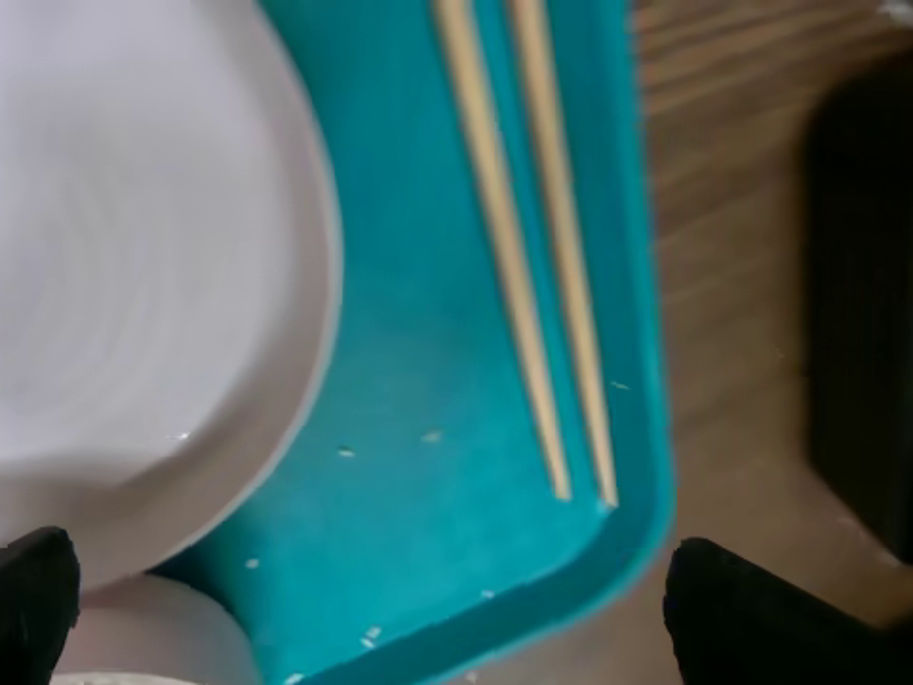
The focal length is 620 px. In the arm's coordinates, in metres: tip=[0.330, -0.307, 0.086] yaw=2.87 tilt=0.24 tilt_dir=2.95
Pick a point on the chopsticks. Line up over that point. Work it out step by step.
Chopsticks: pixel (508, 248)
Spot straight below the gripper: (300, 345)
Offset right in the picture ≈ 0.060 m
Offset up in the picture ≈ 0.022 m
Picture right, in the arm's axes = (cos(yaw), sin(yaw)) = (cos(2.87), sin(2.87)) = (-0.963, 0.268)
Picture up, in the arm's axes = (-sin(yaw), cos(yaw)) = (-0.268, -0.963)
Move = offset right × picture right + offset up × picture up = 0.060 × (-0.963, 0.268) + 0.022 × (-0.268, -0.963) = (-0.064, -0.005) m
Target = tip + move = (0.330, -0.307) + (-0.064, -0.005) = (0.266, -0.312) m
Distance to move = √((-0.064)² + (-0.005)²) = 0.064 m
Lined up already (within 0.02 m)? 0.064 ≥ 0.02, so no
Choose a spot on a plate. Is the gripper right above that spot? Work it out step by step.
Plate: pixel (14, 267)
Spot straight below the gripper: (300, 345)
Offset right in the picture ≈ -0.066 m
Offset up in the picture ≈ 0.024 m
Picture right, in the arm's axes = (cos(yaw), sin(yaw)) = (cos(2.87), sin(2.87)) = (-0.963, 0.268)
Picture up, in the arm's axes = (-sin(yaw), cos(yaw)) = (-0.268, -0.963)
Move = offset right × picture right + offset up × picture up = -0.066 × (-0.963, 0.268) + 0.024 × (-0.268, -0.963) = (0.057, -0.041) m
Target = tip + move = (0.330, -0.307) + (0.057, -0.041) = (0.387, -0.348) m
Distance to move = √(0.057² + (-0.041)²) = 0.070 m
Lined up (within 0.02 m)? 0.070 ≥ 0.02, so no
